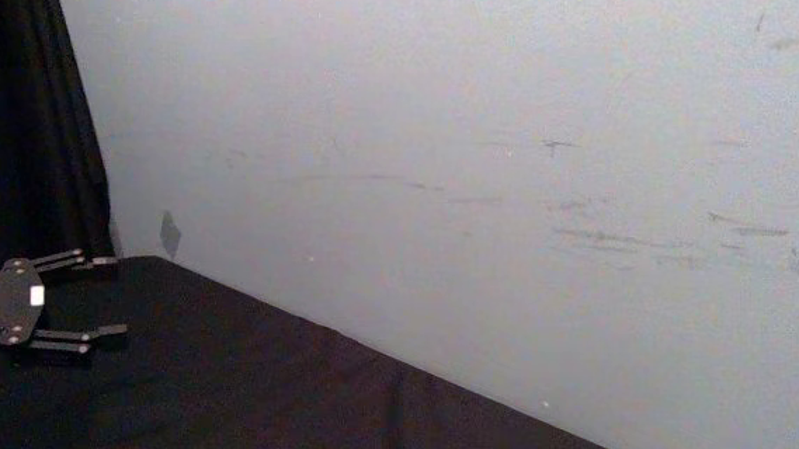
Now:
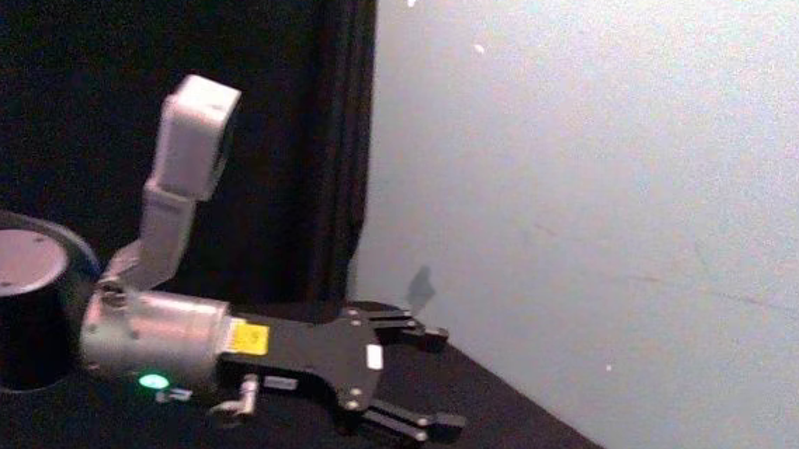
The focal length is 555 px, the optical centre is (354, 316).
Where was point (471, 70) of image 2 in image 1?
[144, 12]
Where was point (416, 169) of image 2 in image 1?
[132, 119]
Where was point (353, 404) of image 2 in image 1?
[13, 339]
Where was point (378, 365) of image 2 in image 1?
[40, 302]
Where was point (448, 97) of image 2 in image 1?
[135, 42]
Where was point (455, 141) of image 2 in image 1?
[153, 84]
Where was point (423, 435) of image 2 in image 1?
[85, 348]
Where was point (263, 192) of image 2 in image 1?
out of view
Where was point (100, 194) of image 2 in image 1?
out of view
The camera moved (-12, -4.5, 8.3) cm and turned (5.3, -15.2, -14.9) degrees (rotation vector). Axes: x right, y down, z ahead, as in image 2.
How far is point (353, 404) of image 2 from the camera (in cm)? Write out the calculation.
Match in image 1: (13, 339)
Lens distortion: small
Without the rotation = (13, 339) rotated by (-5.3, 15.2, 14.9) degrees = (188, 324)
Shift in x = 188 − 353 = -165 px
Pixels from centre = 188 − 354 = -166 px
Depth = (focal length × move right − pixels from centre × move ahead) / shift = (555 × (-12) − (-166) × 8.3) / (-165) = (-6660 − (-1377.8)) / (-165) = -5282.2 / (-165) = 32.0 cm
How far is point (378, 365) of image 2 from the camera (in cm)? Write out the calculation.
Match in image 1: (40, 302)
Lens distortion: small
Without the rotation = (40, 302) rotated by (-5.3, 15.2, 14.9) degrees = (218, 298)
Shift in x = 218 − 378 = -160 px
Pixels from centre = 218 − 354 = -136 px
Depth = (focal length × move right − pixels from centre × move ahead) / shift = (555 × (-12) − (-136) × 8.3) / (-160) = (-6660 − (-1128.8)) / (-160) = -5531.2 / (-160) = 34.6 cm
